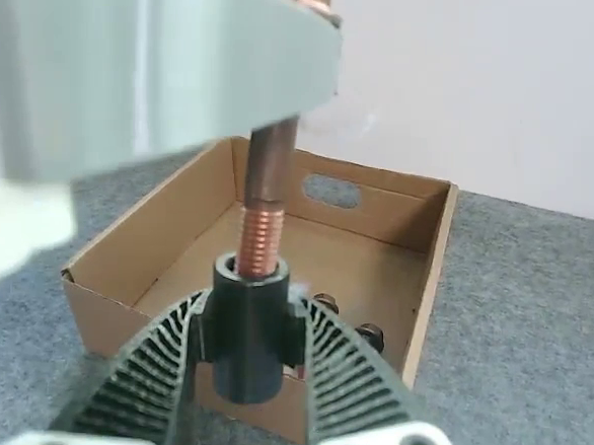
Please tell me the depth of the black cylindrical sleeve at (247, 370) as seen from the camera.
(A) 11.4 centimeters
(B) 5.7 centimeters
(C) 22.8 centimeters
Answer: A
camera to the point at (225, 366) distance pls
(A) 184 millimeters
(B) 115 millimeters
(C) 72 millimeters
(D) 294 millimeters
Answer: B
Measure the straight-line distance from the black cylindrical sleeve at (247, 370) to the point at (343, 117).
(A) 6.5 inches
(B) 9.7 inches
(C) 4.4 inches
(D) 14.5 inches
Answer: D
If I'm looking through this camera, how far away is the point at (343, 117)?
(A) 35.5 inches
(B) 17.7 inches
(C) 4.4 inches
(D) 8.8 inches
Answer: B
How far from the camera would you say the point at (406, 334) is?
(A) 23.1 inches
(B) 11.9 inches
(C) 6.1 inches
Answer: B
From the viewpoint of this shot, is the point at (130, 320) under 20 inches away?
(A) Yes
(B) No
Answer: A
